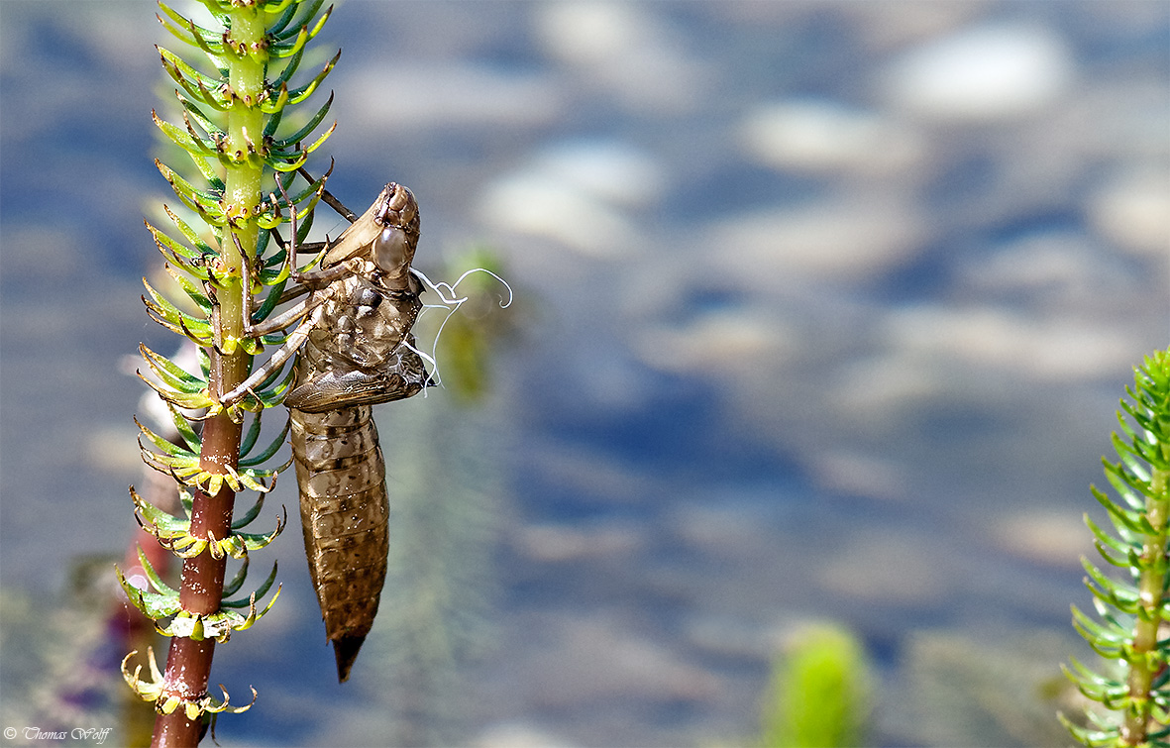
Question: Where along the depth axis is the insect nymph skin, counting from the camera? A rough figure will do. Write numbers in words.
Answer: four inches

Question: Tell me the distance between point (x=227, y=353) and point (x=346, y=586). A rough figure will do. Write numbers in words.
Answer: one inch

Question: Please report the distance between the lens and point (x=227, y=353). A rough figure will do. Write numbers in words.
Answer: three inches

Question: What's the distance from my viewpoint to point (x=215, y=605)? A rough figure will do. Write numbers in words.
Answer: three inches

Question: If I'm looking through this camera, how far away is point (x=322, y=497)? A rough figure will do. Write numbers in words.
Answer: four inches

Question: What distance separates point (x=346, y=586) from the camera? A rough figure will do. Write numbers in words.
Answer: four inches

